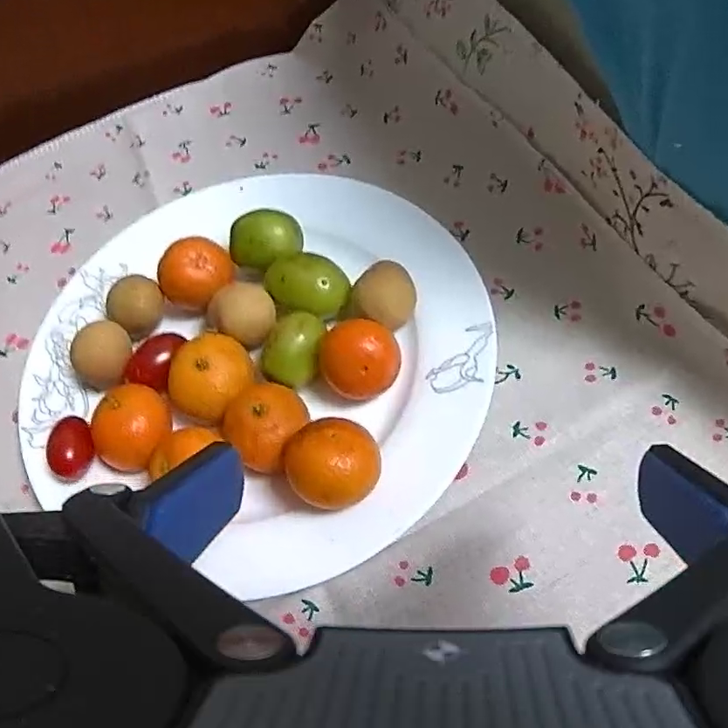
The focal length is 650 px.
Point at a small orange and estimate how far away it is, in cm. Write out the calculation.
Pixel: (329, 457)
Opposite edges: (312, 421), (353, 503)
Size in the image = sqrt((353 - 312)**2 + (503 - 421)**2) = 92 px
Actual size ~ 3.0 cm
Depth = focal length * actual size / size in the image = 650 * 3.0 / 92 = 21.2 cm
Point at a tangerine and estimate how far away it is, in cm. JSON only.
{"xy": [266, 414], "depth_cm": 21.6}
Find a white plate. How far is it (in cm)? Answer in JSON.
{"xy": [276, 548], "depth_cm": 20.4}
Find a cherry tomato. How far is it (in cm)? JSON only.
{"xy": [67, 445], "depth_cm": 21.2}
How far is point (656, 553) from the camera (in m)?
0.205
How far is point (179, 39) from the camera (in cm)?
38.5
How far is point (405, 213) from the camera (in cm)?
29.6
